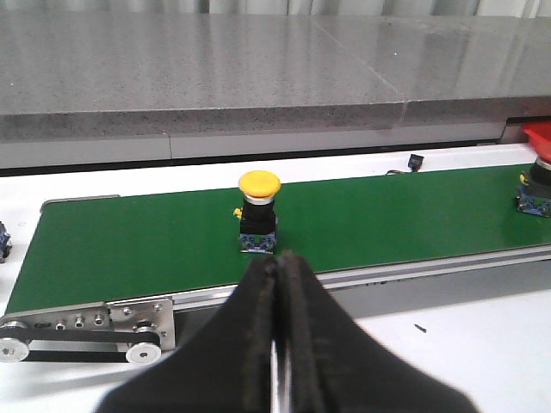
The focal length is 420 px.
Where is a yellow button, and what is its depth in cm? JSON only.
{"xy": [259, 184], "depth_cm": 37.5}
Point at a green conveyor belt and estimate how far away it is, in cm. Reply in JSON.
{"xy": [98, 249], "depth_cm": 39.5}
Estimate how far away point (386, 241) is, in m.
0.423
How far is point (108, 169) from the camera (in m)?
0.644
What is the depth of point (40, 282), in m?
0.357
